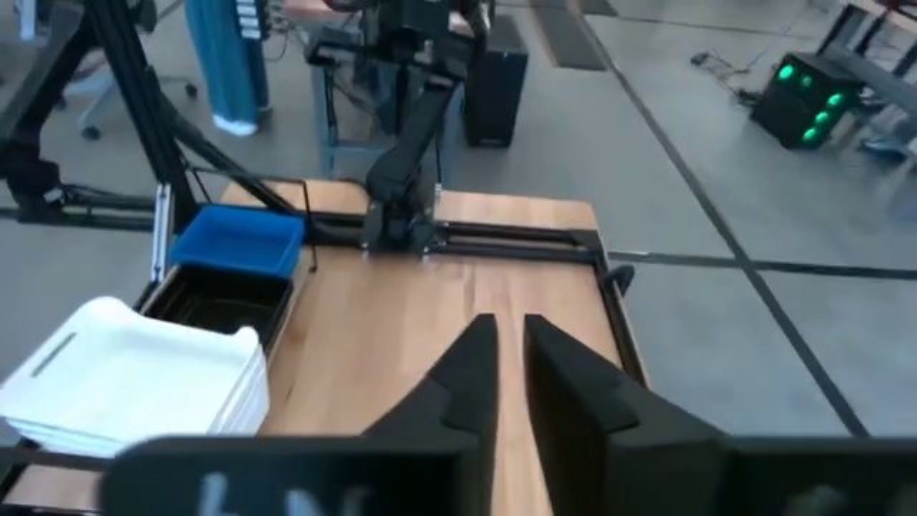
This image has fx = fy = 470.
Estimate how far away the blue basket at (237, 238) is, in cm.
66.5
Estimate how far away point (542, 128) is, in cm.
301.7
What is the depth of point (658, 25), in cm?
486.4
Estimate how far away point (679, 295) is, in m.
2.035
